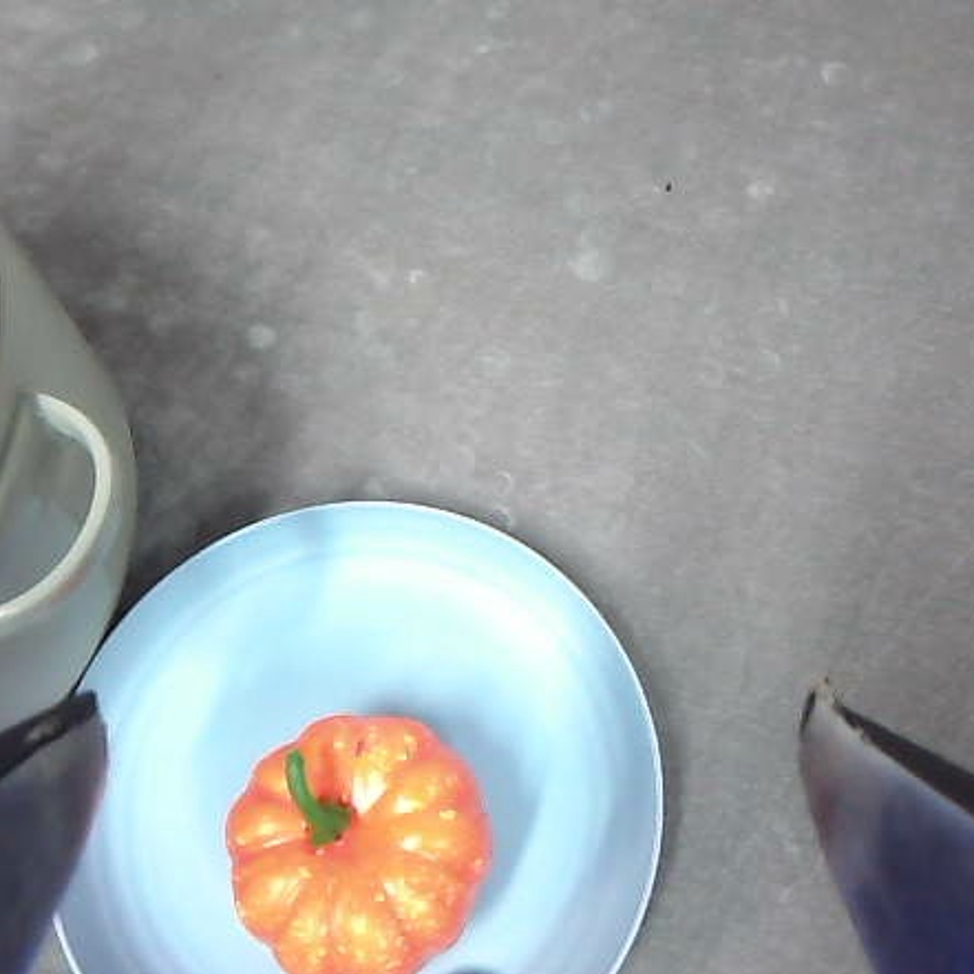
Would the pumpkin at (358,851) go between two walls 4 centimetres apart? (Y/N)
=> N.
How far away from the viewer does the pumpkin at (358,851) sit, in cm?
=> 28.5 centimetres.
